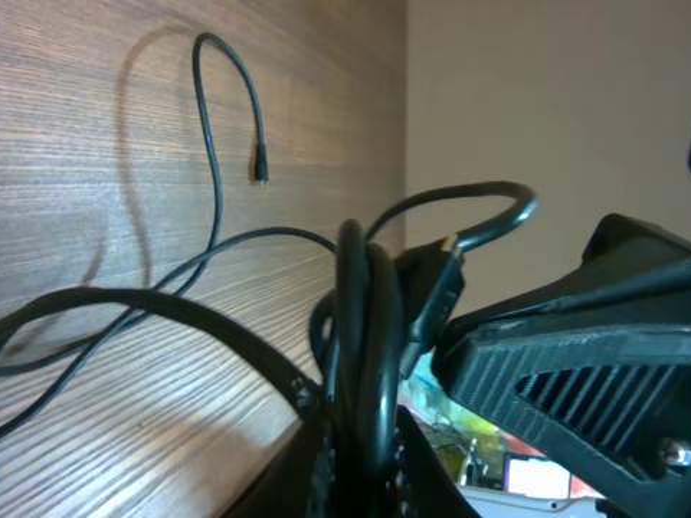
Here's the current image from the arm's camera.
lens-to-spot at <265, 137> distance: 50.0 centimetres
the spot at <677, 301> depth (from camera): 10.7 centimetres
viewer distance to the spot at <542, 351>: 10.0 centimetres
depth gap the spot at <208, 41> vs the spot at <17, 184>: 13.4 centimetres
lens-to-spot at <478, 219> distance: 93.4 centimetres
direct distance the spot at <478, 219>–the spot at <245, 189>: 59.0 centimetres
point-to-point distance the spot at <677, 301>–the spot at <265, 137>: 44.8 centimetres
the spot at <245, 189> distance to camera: 47.5 centimetres
